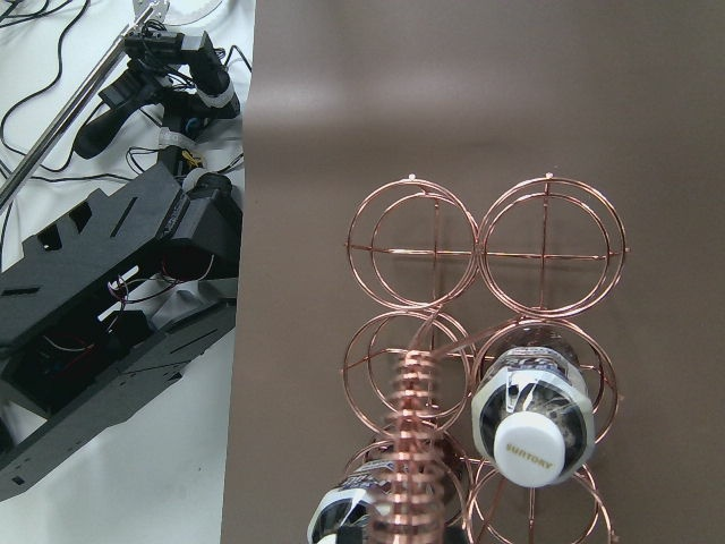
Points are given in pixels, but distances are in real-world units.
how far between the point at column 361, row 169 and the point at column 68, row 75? 18.9 inches.
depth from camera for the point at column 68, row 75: 27.6 inches.
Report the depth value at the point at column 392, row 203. 18.7 inches.
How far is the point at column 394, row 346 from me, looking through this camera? 18.4 inches.
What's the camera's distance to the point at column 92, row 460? 25.9 inches.
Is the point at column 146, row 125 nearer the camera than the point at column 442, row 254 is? No.
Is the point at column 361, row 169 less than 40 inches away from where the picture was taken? Yes.
